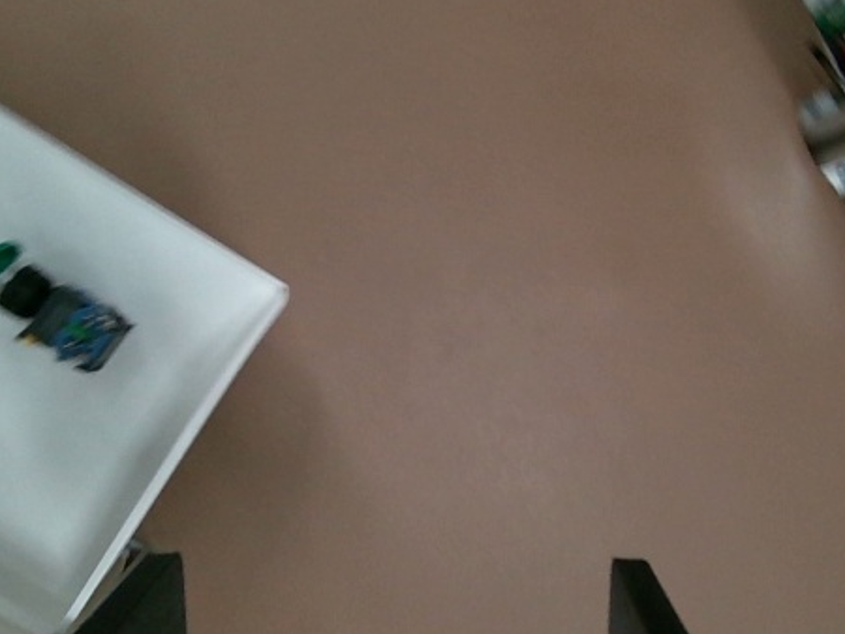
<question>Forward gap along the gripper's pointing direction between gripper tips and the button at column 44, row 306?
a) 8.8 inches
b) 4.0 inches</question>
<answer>a</answer>
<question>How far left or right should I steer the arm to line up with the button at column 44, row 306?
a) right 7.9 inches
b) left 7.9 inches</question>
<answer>b</answer>
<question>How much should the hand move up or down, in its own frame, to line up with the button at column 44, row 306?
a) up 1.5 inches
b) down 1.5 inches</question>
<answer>a</answer>
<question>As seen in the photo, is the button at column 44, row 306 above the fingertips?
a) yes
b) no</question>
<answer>a</answer>
